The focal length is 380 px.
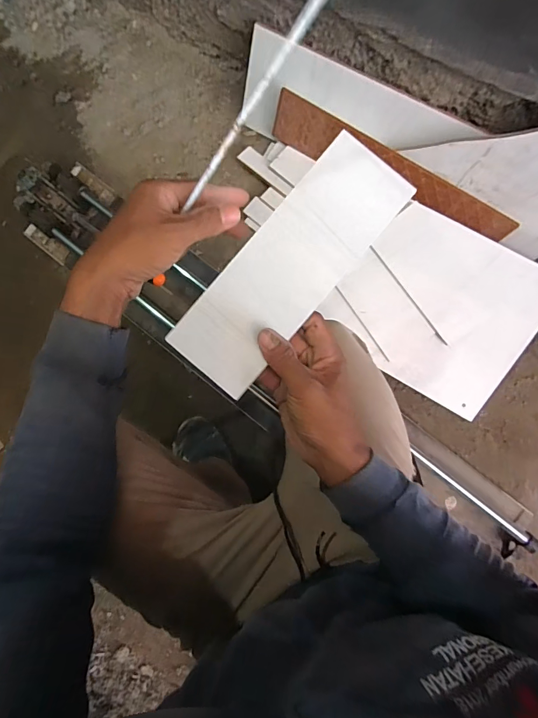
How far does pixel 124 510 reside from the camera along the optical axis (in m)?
0.395

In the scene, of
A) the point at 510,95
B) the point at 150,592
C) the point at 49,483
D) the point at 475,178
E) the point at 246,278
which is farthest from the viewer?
the point at 475,178

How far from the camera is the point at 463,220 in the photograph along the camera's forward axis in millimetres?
793

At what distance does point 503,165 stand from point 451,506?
0.621 m

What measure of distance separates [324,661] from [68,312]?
1.013ft

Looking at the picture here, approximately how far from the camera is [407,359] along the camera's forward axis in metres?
0.797

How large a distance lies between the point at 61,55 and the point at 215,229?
97.4cm

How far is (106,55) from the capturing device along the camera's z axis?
0.931m

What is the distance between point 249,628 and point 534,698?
19.0cm

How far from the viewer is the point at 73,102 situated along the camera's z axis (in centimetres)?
92.0

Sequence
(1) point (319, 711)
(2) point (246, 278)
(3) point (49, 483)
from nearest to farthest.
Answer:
1. (1) point (319, 711)
2. (3) point (49, 483)
3. (2) point (246, 278)

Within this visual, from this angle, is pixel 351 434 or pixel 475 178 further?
pixel 475 178

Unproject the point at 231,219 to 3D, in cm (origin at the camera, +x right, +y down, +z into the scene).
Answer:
(-3.5, -12.5, 35.0)

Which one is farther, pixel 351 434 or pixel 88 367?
pixel 351 434

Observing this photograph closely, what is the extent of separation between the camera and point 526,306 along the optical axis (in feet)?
2.514

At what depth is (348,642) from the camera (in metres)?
0.254

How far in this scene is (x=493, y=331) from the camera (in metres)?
0.778

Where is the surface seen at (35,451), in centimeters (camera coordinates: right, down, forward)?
(-19.3, 7.7, 29.7)

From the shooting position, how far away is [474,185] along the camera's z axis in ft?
2.404

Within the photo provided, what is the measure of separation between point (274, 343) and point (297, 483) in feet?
0.809

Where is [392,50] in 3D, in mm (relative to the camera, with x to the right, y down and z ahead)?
(194, -491, 657)

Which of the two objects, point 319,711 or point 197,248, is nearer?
point 319,711

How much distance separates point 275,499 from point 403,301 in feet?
1.620
